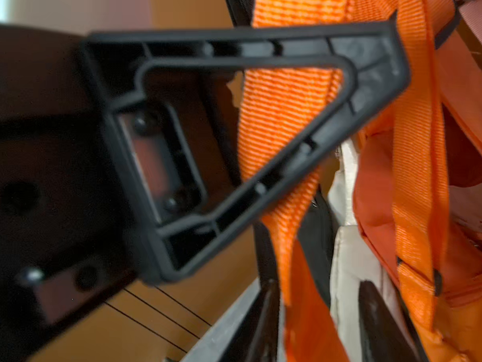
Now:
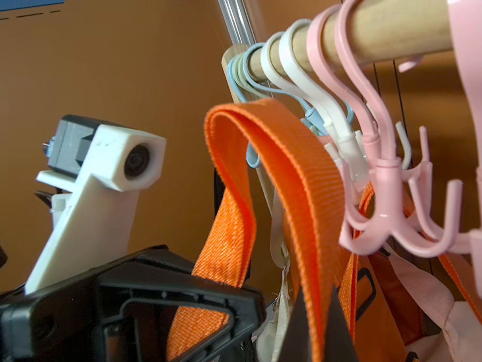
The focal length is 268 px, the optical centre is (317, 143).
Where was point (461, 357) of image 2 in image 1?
out of view
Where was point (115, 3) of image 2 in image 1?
out of view
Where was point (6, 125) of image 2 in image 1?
hidden
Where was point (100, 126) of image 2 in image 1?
out of view
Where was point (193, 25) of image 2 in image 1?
out of view
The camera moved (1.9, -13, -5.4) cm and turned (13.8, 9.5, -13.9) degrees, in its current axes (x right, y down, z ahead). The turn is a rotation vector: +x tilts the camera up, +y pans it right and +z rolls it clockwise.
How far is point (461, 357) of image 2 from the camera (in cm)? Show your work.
Same point in image 1: out of view, so can't triangulate
Depth ≈ 29.0 cm
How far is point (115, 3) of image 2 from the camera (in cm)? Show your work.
Same point in image 1: out of view, so can't triangulate
Depth ≈ 52.0 cm
